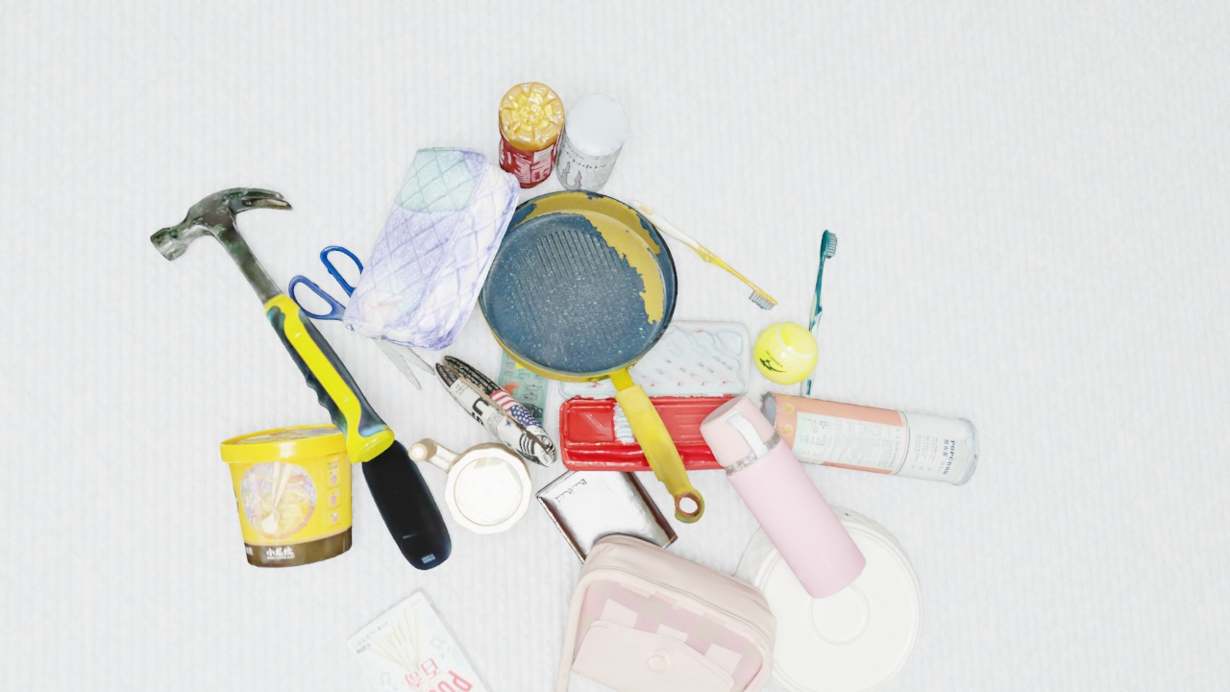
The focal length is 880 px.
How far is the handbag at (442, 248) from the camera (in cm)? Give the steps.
Opposite edges: (476, 150), (395, 344)
Real span ~ 19.9 cm
Span in the image = sqrt((476 - 395)**2 + (344 - 150)**2) = 210 px
Distance from the camera = focal length * real span / span in the image = 880 * 19.9 / 210 = 83.4 cm
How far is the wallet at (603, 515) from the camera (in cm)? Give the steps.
Opposite edges: (536, 496), (676, 537)
Real span ~ 14.8 cm
Span in the image = sqrt((676 - 536)**2 + (537 - 496)**2) = 146 px
Distance from the camera = focal length * real span / span in the image = 880 * 14.8 / 146 = 89.2 cm
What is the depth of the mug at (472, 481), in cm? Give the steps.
Opposite edges: (410, 458), (522, 458)
Real span ~ 10.6 cm
Span in the image = 522 - 410 = 112 px
Distance from the camera = focal length * real span / span in the image = 880 * 10.6 / 112 = 83.3 cm
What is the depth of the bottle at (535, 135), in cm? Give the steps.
Opposite edges: (530, 81), (530, 188)
Real span ~ 10.1 cm
Span in the image = 188 - 81 = 107 px
Distance from the camera = focal length * real span / span in the image = 880 * 10.1 / 107 = 83.1 cm
